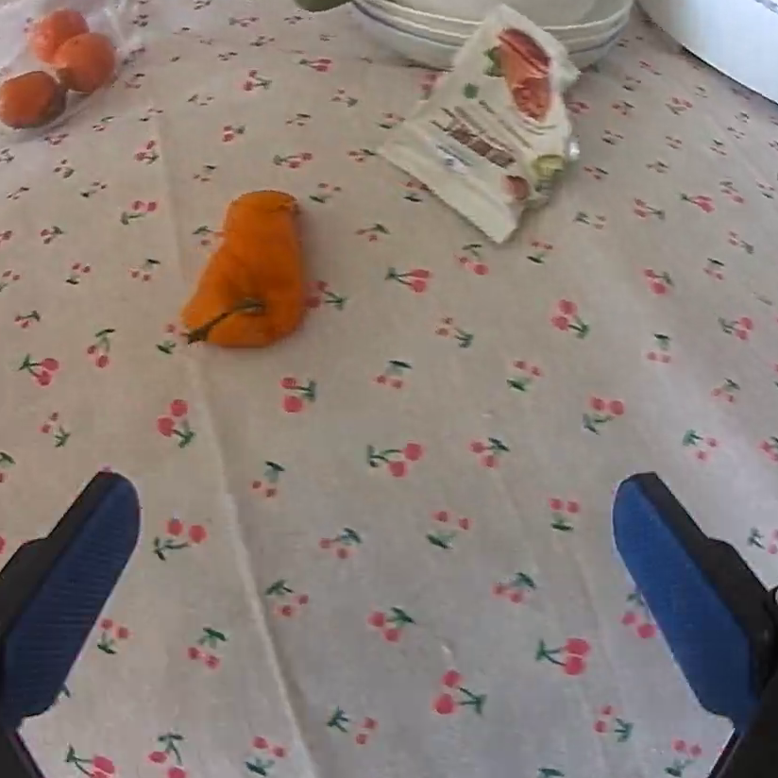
[request] From the viewpoint of someone standing in front of the camera but facing away from the lens, on which side, right or left, does the crumpled snack wrapper sit relative to the orange peel?
[reply] Right
[request] To look directly at the orange peel, should a person sharing the camera's viewpoint turn right or left?
[reply] Left
